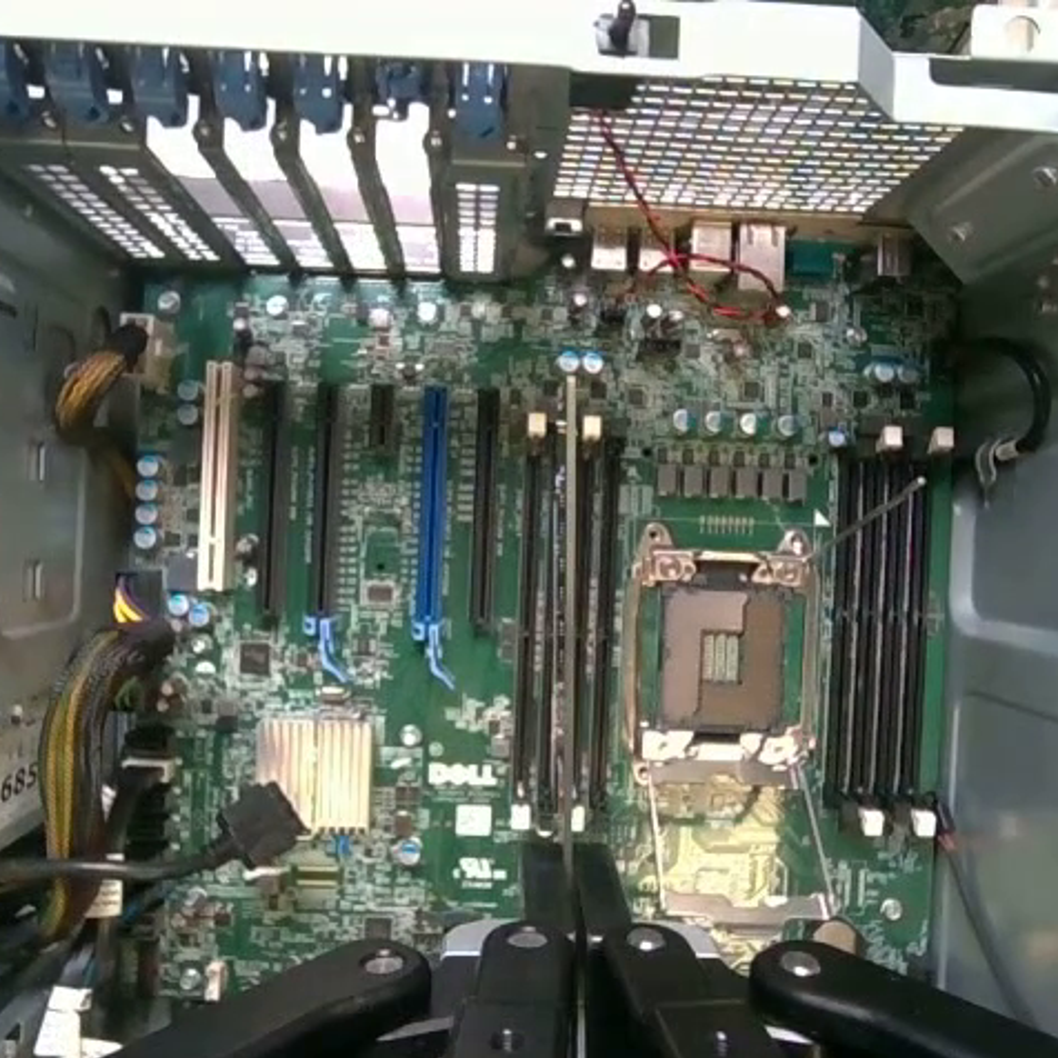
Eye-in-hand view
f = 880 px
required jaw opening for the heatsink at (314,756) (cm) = 4.3
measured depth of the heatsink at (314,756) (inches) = 13.3
